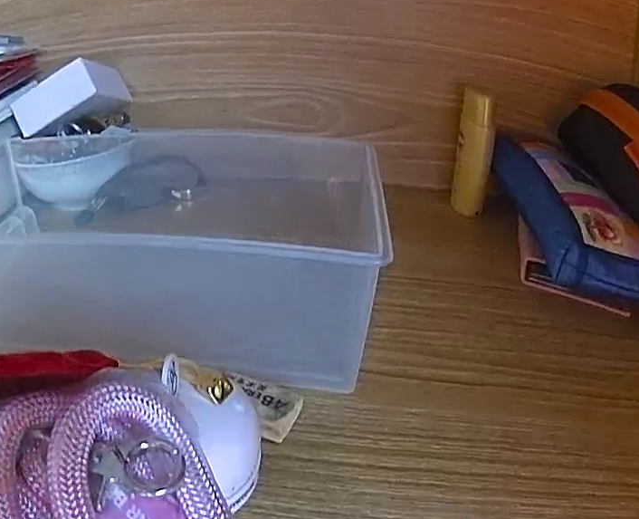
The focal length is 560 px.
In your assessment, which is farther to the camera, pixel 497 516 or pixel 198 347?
pixel 198 347

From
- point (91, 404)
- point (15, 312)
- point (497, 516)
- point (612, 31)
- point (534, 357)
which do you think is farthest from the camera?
point (612, 31)

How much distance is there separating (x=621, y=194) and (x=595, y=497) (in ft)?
0.663

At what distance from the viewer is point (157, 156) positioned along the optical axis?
14.05 inches

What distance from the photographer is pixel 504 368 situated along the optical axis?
27.9 cm

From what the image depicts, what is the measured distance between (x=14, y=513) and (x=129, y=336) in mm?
125

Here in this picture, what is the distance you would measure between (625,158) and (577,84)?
14.1 cm

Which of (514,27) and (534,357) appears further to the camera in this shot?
(514,27)

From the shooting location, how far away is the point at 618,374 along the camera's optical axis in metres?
0.285

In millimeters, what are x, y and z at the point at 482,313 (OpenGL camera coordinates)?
(97, -28, -322)

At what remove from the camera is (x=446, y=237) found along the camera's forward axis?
40.9cm

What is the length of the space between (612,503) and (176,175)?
31.5 cm

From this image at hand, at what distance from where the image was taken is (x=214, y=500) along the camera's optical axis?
14.1 cm

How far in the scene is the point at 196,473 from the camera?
14.5 centimetres

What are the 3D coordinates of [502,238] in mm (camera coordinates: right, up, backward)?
(141, 21, -417)

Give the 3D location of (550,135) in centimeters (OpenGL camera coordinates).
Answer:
(20.3, 11.6, -45.5)

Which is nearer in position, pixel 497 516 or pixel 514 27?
pixel 497 516

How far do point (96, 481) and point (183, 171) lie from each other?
258 mm

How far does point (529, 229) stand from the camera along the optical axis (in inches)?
13.85

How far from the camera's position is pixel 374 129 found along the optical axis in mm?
466

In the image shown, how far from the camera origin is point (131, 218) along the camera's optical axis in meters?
0.382

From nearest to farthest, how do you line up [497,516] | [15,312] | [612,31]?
[497,516], [15,312], [612,31]

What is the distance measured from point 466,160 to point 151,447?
0.348 metres
